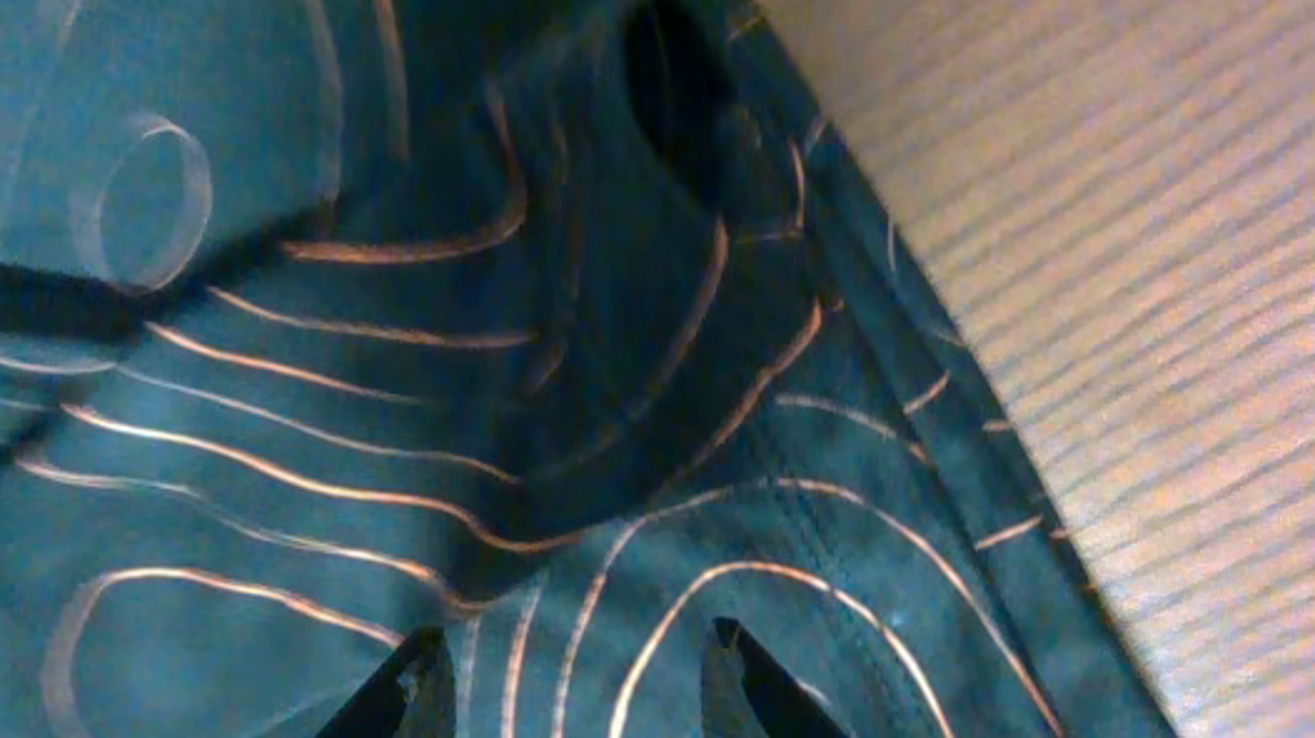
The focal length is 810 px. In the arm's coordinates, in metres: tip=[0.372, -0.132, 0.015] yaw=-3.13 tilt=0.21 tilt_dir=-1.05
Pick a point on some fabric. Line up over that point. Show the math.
Fabric: pixel (565, 407)
Spot straight below the gripper: (588, 588)
Error right in the picture ~ -0.004 m
Error up in the picture ~ 0.027 m
Picture right, in the arm's axes = (cos(yaw), sin(yaw)) = (cos(-3.13), sin(-3.13)) = (-1.000, -0.012)
Picture up, in the arm's axes = (-sin(yaw), cos(yaw)) = (0.012, -1.000)
Move = error right * picture right + error up * picture up = -0.004 * (-1.000, -0.012) + 0.027 * (0.012, -1.000) = (0.004, -0.027) m
Target = tip + move = (0.372, -0.132) + (0.004, -0.027) = (0.376, -0.159) m
Distance to move = sqrt(0.004**2 + (-0.027)**2) = 0.027 m
Lined up before moving (within 0.02 m)? 0.027 >= 0.02, so no
